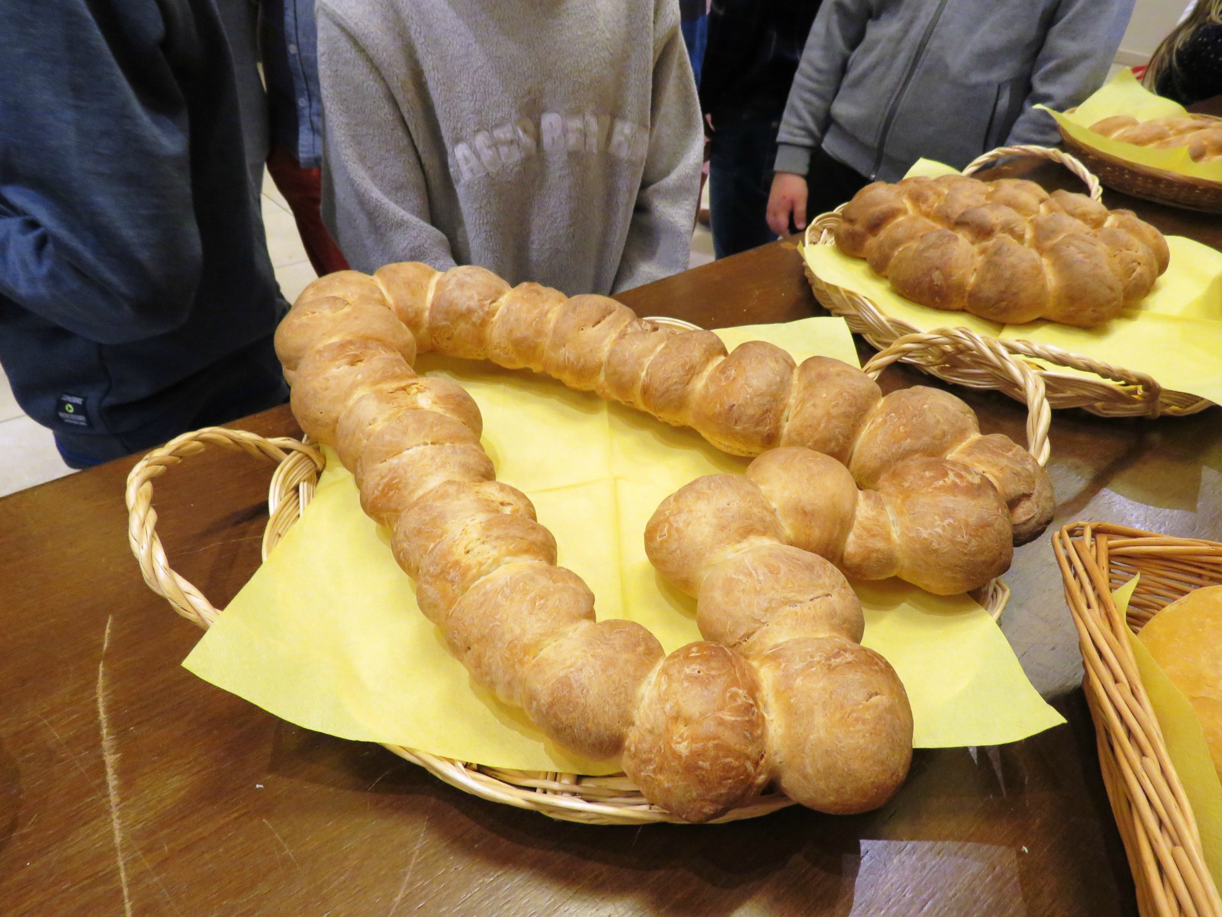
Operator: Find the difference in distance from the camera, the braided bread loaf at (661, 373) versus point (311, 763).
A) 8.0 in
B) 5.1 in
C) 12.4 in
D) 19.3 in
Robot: B
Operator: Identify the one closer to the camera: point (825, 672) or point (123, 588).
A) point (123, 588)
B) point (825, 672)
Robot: B
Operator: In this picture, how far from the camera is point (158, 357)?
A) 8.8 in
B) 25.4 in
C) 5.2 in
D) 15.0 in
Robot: B
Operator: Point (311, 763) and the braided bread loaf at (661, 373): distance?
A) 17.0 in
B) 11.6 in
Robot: B
